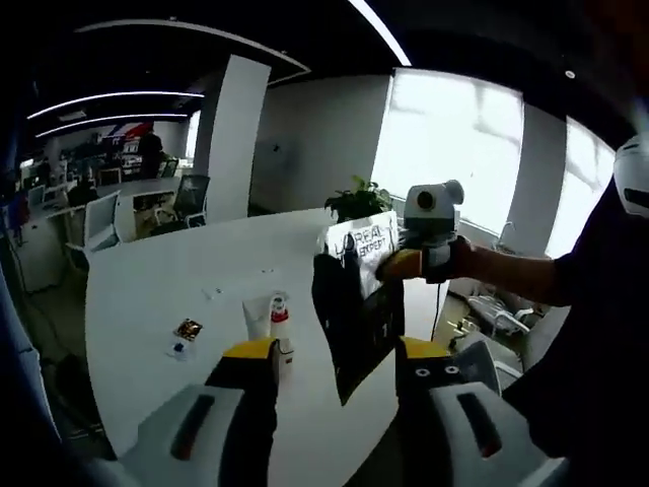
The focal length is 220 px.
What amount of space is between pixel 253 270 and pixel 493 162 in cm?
252.8

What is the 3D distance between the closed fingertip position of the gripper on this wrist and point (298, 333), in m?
0.438

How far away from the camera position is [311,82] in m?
2.735

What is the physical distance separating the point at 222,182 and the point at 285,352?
2.824 meters

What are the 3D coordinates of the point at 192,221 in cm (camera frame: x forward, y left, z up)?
(169.5, 126.6, 20.5)

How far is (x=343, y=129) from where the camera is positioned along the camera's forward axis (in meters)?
2.659

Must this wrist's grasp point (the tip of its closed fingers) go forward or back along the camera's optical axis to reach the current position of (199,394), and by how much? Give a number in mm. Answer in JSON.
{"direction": "back", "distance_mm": 70}

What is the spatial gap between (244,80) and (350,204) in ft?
8.423

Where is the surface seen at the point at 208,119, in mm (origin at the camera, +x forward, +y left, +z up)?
(2212, 1631, 1691)

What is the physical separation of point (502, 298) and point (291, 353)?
2.052 meters

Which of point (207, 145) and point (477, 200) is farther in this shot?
point (207, 145)

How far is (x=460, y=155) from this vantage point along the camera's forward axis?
6.399ft

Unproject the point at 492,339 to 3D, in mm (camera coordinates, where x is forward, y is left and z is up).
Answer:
(1029, -1118, -652)

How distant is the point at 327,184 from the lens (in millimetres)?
2984

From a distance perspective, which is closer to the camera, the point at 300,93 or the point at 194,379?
the point at 194,379

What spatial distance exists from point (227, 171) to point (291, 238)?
214.6 cm

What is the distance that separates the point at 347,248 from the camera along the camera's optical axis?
0.156 meters

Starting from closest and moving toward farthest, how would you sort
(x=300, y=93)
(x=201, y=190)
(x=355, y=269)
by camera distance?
(x=355, y=269), (x=201, y=190), (x=300, y=93)

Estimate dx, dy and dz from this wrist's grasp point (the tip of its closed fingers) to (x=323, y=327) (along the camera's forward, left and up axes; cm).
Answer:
(1.9, 0.1, -0.9)

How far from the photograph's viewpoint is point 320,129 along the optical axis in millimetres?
2843

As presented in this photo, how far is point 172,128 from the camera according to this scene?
4.121 m

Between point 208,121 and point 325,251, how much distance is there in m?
3.116

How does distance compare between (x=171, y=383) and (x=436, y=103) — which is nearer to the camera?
(x=171, y=383)

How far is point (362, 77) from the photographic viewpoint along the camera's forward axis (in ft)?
7.566

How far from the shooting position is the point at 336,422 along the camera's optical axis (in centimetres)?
30.0

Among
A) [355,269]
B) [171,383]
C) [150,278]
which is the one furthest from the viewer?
[150,278]

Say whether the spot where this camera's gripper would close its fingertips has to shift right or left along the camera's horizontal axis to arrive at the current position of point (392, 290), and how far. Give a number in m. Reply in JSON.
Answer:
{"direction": "right", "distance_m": 0.068}
